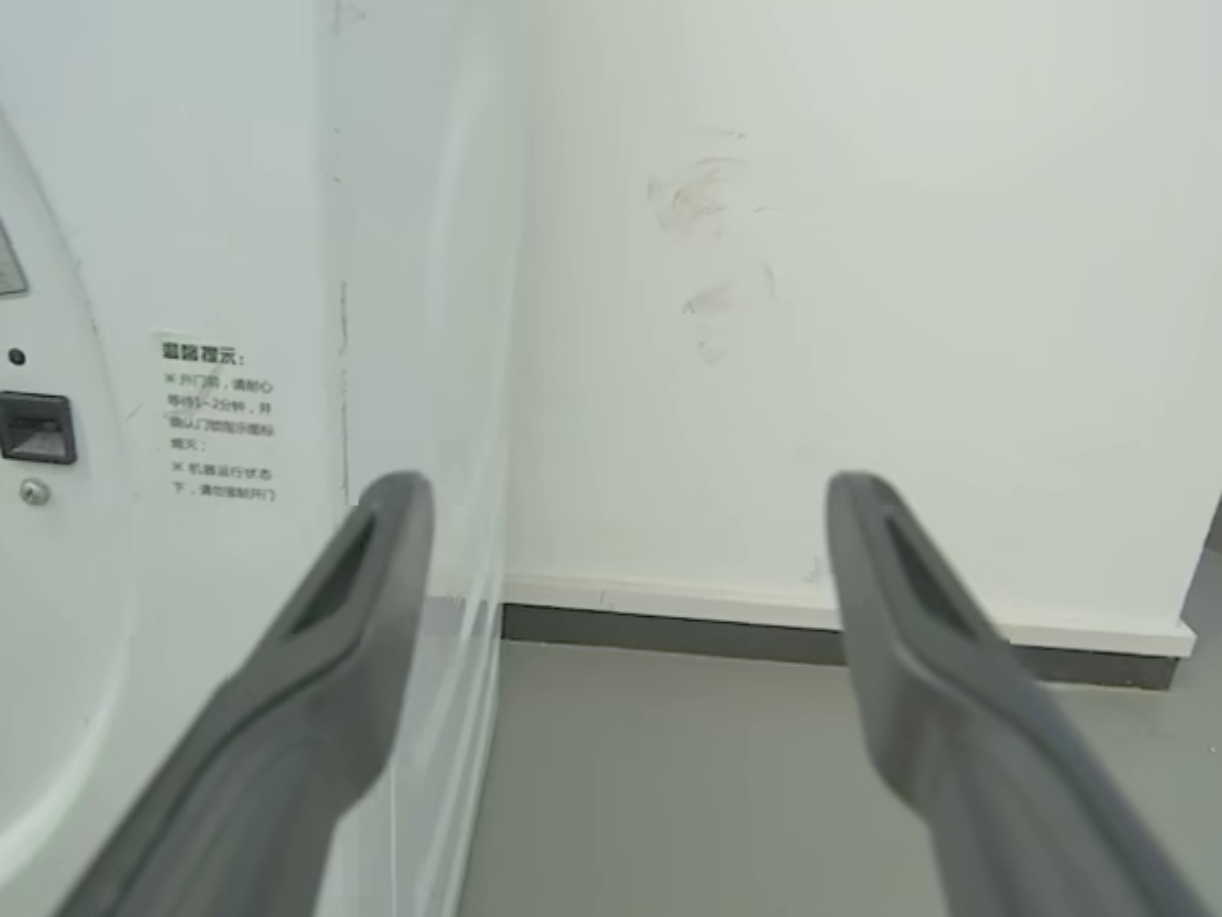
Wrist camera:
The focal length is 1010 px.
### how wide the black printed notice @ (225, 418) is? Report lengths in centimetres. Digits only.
3.4

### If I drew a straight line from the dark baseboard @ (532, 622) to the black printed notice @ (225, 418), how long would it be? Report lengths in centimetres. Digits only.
77.9

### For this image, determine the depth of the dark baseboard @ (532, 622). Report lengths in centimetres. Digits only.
104.0

